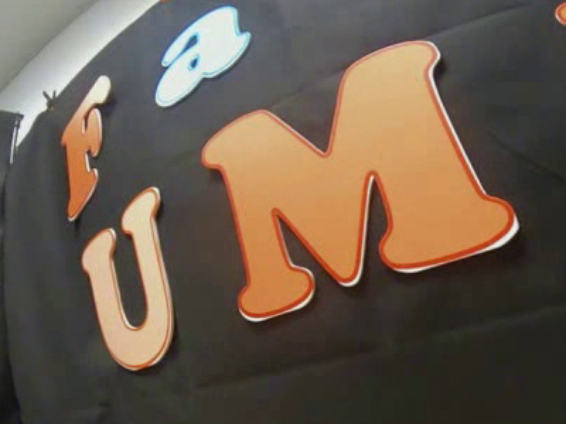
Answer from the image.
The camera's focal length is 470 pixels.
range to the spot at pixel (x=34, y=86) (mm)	1531
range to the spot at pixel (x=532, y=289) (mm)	420
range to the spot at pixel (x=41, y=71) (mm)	1545
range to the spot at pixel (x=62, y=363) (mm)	946
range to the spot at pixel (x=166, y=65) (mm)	871
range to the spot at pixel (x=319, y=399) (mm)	544
